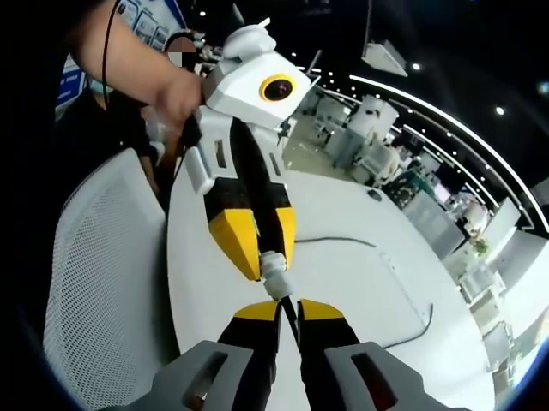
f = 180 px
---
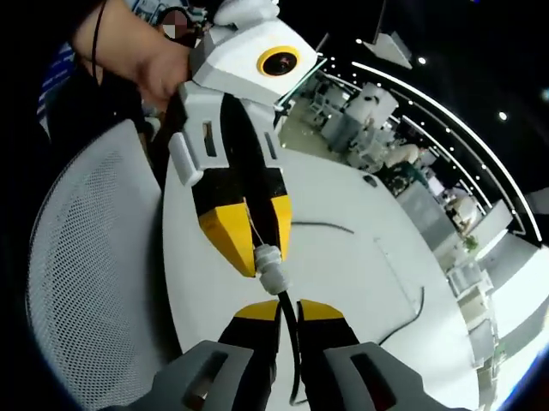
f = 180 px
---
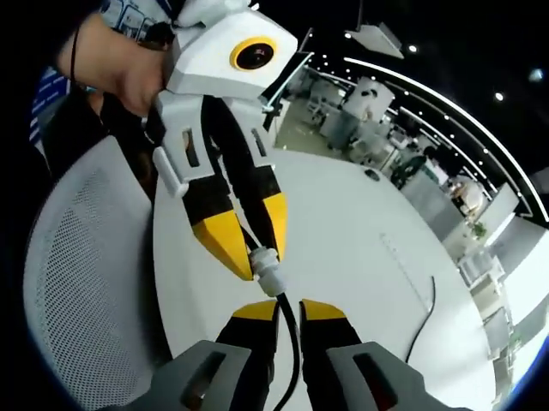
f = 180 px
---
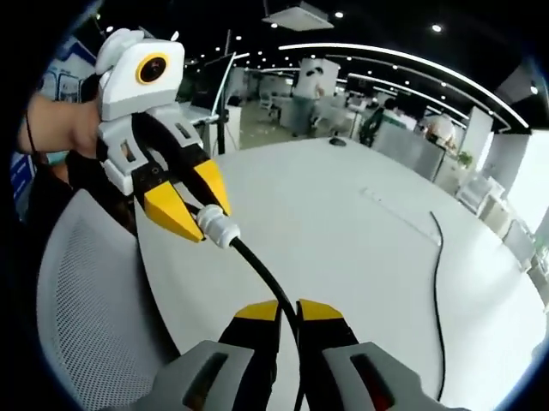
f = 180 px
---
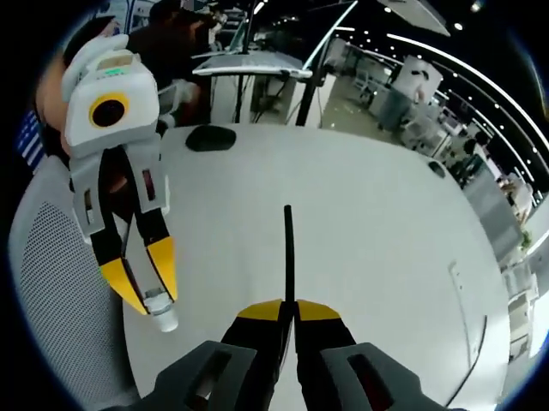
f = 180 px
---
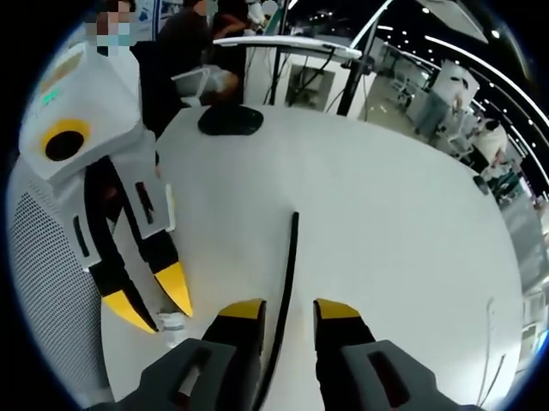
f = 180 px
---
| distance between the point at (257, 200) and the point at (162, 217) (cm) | 10.3 |
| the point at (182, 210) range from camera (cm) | 16.7 |
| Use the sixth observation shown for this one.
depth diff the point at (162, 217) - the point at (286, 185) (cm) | -10.5 |
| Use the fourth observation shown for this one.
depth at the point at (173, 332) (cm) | 17.3 |
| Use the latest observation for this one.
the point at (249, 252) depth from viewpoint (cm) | 15.6 |
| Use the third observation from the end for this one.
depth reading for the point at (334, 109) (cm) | 290.1 |
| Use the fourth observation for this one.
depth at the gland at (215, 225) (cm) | 11.5 |
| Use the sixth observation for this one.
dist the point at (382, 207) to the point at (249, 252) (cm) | 17.2 |
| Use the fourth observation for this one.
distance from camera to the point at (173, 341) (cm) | 16.3 |
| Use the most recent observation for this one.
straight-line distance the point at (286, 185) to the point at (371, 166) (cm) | 14.8 |
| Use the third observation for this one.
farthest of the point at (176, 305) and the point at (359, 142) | point at (359, 142) |
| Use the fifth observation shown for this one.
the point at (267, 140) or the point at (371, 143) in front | point at (267, 140) |
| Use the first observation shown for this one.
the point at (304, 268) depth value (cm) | 37.1 |
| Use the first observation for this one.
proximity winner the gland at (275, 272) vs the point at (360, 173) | gland at (275, 272) |
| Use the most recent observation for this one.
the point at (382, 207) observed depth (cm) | 21.0 |
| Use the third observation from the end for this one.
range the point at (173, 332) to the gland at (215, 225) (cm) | 19.5 |
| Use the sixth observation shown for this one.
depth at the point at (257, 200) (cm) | 18.7 |
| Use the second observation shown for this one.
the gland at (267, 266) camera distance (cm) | 10.9 |
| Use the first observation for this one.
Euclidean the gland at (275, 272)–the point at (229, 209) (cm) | 5.0 |
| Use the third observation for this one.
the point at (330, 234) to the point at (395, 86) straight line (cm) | 525.8 |
